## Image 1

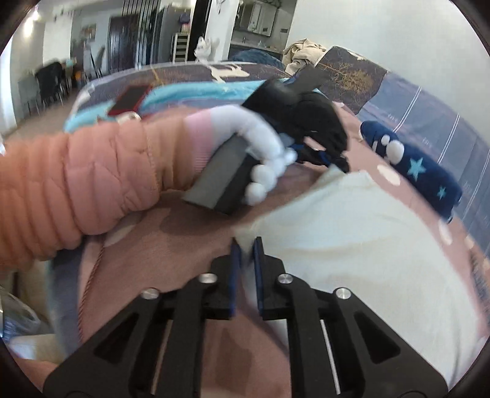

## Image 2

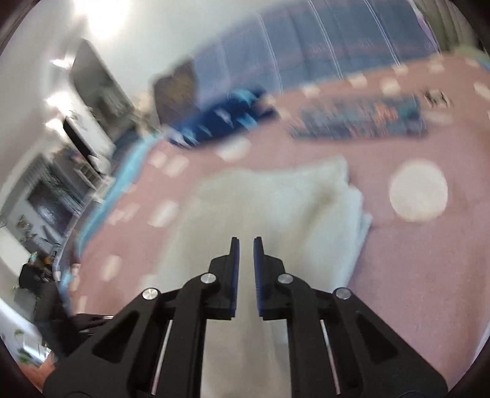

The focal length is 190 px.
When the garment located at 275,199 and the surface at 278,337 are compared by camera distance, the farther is the garment located at 275,199.
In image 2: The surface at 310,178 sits 215 mm from the camera.
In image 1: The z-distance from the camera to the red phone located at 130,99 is 357 mm.
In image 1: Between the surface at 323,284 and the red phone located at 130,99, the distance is 514 mm.
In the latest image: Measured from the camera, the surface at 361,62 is 556 mm away.
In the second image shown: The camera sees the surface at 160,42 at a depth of 1015 mm.
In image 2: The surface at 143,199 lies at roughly 470 mm from the camera.
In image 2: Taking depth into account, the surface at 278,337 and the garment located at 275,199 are 146 mm apart.
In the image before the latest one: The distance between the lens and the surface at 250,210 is 187 mm.
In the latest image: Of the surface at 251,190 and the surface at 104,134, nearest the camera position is the surface at 251,190.
